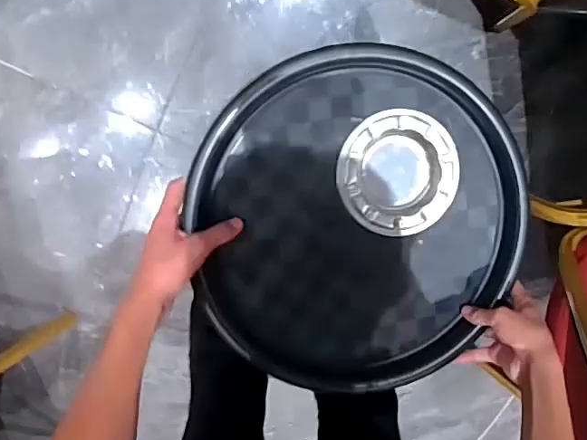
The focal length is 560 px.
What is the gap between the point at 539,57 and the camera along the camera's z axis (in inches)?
40.58

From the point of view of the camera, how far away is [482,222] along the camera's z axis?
0.593 metres

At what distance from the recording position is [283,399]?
1316 millimetres

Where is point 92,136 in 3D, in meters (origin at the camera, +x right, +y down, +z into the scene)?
(-0.416, -0.170, 1.098)

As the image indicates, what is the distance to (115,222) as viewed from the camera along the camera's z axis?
114.9 cm

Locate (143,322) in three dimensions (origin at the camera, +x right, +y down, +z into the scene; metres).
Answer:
(-0.126, 0.088, 0.457)

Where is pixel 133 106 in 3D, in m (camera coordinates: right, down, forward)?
(-0.323, -0.227, 1.079)

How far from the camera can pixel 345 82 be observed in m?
0.548

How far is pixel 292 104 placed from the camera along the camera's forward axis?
0.551 metres

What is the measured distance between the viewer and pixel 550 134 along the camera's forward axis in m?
1.052

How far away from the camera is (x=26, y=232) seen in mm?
1140

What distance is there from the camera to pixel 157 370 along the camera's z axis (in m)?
1.246
